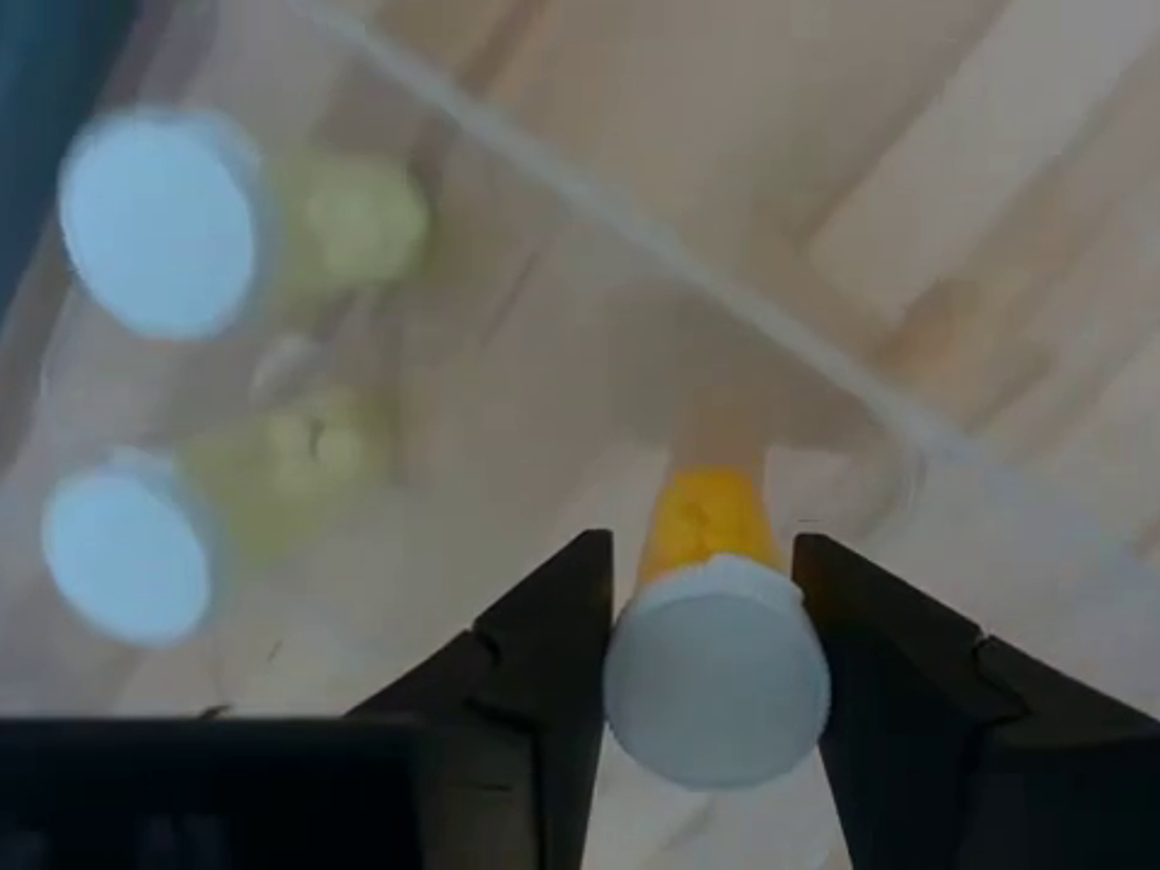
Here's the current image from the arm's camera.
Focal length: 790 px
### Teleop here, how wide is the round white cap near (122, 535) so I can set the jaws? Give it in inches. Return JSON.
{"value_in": 0.8}

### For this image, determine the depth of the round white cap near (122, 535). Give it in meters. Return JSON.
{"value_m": 0.100}

